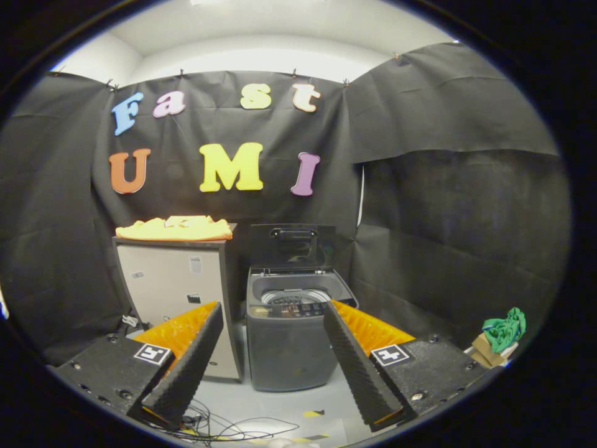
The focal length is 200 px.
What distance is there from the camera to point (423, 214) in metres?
0.749

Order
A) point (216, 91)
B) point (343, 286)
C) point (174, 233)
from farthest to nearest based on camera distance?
point (216, 91) > point (343, 286) > point (174, 233)

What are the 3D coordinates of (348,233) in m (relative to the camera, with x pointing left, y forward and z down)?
(-0.304, 1.187, 0.061)

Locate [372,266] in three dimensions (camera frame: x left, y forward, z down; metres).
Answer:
(-0.416, 1.036, 0.266)

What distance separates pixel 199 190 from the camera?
0.984 meters

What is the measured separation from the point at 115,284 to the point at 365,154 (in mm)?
1843

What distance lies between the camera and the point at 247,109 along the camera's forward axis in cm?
96.5

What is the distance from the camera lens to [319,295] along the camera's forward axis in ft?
2.529

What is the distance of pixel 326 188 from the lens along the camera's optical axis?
117.4 cm

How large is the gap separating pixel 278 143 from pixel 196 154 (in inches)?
18.27

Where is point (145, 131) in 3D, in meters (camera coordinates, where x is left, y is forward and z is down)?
(0.890, 0.801, -0.650)

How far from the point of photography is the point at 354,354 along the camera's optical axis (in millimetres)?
76

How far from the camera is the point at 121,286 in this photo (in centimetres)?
87.1

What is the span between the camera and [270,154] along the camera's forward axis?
105.4 centimetres

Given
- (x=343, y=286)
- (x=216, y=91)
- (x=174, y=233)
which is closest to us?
(x=174, y=233)

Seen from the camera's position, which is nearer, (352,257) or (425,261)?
(425,261)

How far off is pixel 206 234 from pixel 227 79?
116.6cm

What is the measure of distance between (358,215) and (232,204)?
2.405ft

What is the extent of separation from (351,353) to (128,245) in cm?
62.2

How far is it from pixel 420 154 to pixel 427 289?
0.681 m

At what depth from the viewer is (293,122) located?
1.040 m

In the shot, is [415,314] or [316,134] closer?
[415,314]

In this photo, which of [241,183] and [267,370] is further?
[241,183]
